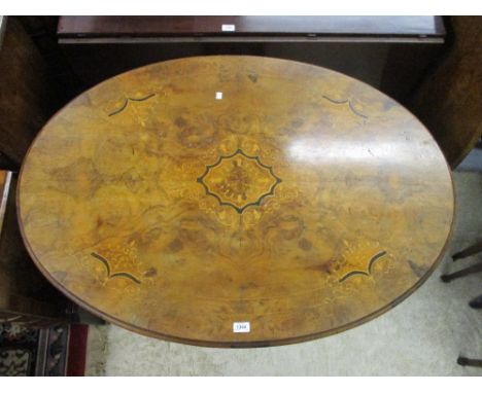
> The dark furniture in background located at (259, 35), length end to end? In feet, please.
4.1
> How far back from the lens is the wooden table located at (234, 202)? In feet, please.
5.4
> Okay, and how long is the wooden table located at (234, 202)? In feet, please.
3.7
> At what distance from the camera does the dark furniture in background located at (259, 35) appear? In feet, please.
6.8
